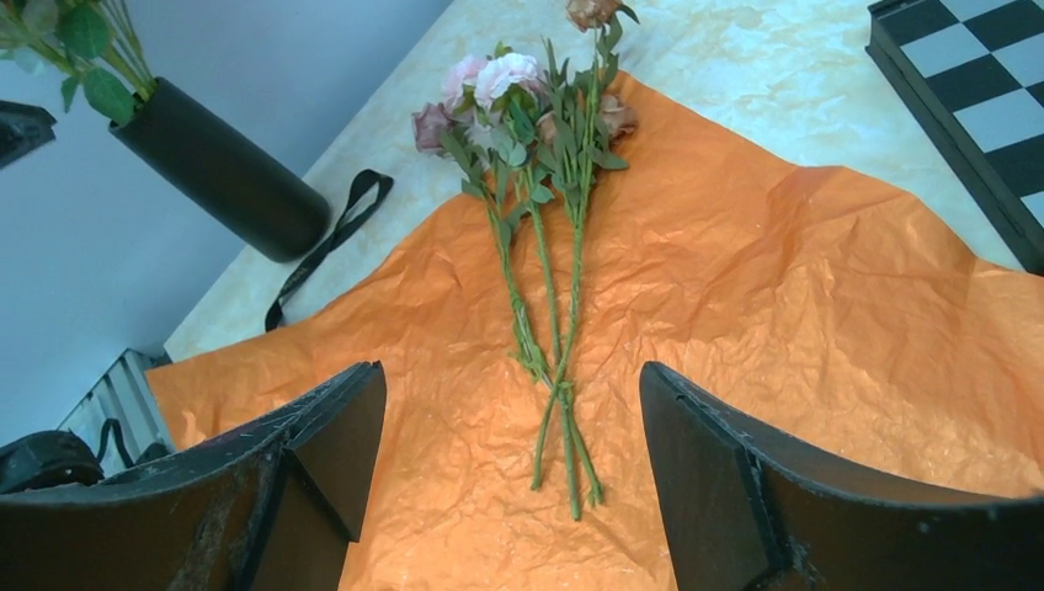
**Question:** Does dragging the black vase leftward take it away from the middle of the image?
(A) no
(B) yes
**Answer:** B

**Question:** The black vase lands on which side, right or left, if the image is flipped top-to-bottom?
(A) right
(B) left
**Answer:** B

